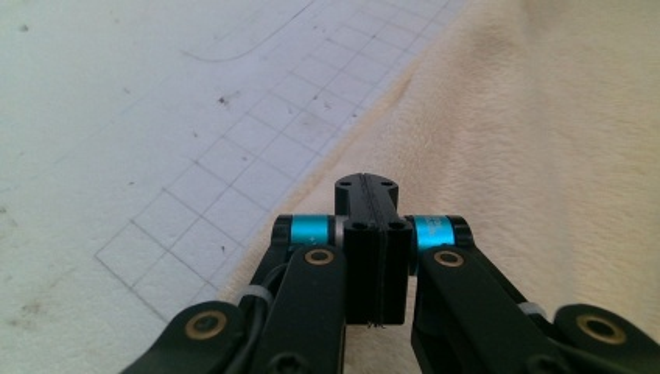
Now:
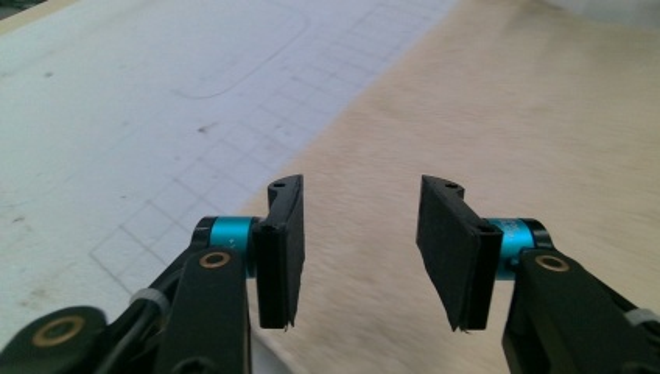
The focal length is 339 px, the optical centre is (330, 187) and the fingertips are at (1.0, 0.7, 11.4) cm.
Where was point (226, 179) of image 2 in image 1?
[259, 162]
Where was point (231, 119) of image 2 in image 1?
[256, 87]
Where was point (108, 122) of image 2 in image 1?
[105, 89]
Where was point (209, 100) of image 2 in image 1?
[228, 64]
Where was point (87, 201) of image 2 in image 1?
[87, 189]
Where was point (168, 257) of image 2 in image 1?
[196, 261]
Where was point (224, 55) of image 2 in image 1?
[241, 10]
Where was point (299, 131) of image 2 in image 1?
[342, 104]
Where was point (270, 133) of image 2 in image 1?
[306, 105]
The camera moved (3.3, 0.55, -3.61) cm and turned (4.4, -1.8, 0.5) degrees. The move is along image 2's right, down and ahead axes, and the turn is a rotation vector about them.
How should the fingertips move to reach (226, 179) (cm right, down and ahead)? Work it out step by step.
In image 1: (259, 162)
Lens distortion: small
With the camera's turn undone = (259, 162) rotated by (-4.4, 1.8, -0.5) degrees = (270, 189)
Shift in x = 270 - 226 = 44 px
Pixels from centre = 270 - 330 = -60 px
Depth = (focal length · move right - pixels from centre · move ahead) / shift = (339 · 3.3 - (-60) · (-3.61)) / 44 = (1118.7 - 216.6) / 44 = 902.1 / 44 = 20.5 cm
Right of the camera = (x - centre x) · depth / focal length = (226 - 330) · 20.5 / 339 = -6.3 cm
Down from the camera = (y - centre y) · depth / focal length = (179 - 187) · 20.5 / 339 = -0.5 cm
Offset = (right, down, depth) - fingertips = (-6.3, -0.5, 20.5) - (1.0, 0.7, 11.4) = (-7.3, -1.2, 9.1) cm
If I closed now, would that point be between the fingertips? no
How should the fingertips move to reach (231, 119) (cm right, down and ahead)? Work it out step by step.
In image 1: (256, 87)
Lens distortion: small
With the camera's turn undone = (256, 87) rotated by (-4.4, 1.8, -0.5) degrees = (268, 116)
Shift in x = 268 - 231 = 37 px
Pixels from centre = 268 - 330 = -62 px
Depth = (focal length · move right - pixels from centre · move ahead) / shift = (339 · 3.3 - (-62) · (-3.61)) / 37 = (1118.7 - 223.82) / 37 = 894.88 / 37 = 24.2 cm
Right of the camera = (x - centre x) · depth / focal length = (231 - 330) · 24.2 / 339 = -7.1 cm
Down from the camera = (y - centre y) · depth / focal length = (119 - 187) · 24.2 / 339 = -4.9 cm
Offset = (right, down, depth) - fingertips = (-7.1, -4.9, 24.2) - (1.0, 0.7, 11.4) = (-8.1, -5.6, 12.8) cm
If I closed now, would that point be between the fingertips? no
